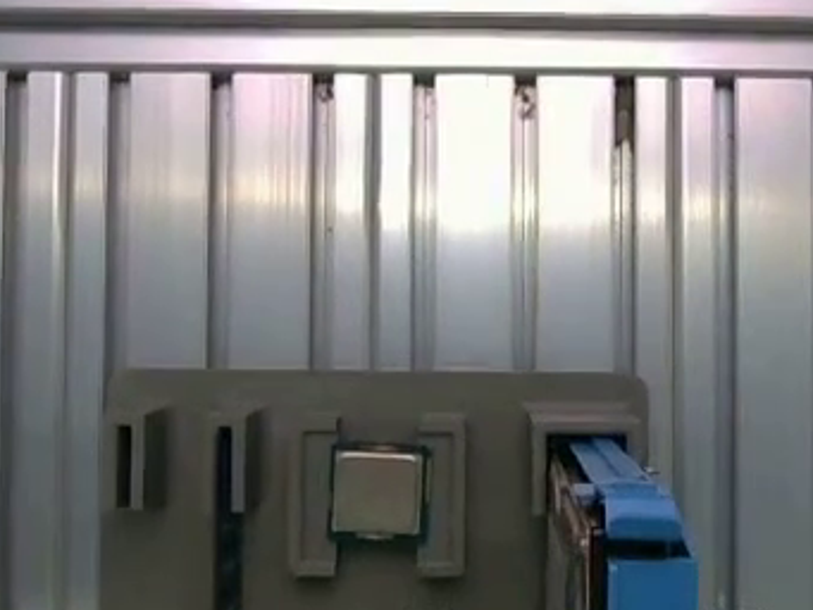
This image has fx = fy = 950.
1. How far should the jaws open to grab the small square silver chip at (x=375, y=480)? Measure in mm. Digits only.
33
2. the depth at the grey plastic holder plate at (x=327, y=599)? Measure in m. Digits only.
0.358
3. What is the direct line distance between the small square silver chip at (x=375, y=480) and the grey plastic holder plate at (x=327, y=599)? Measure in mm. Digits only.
52
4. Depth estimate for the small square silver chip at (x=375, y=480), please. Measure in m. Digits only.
0.349
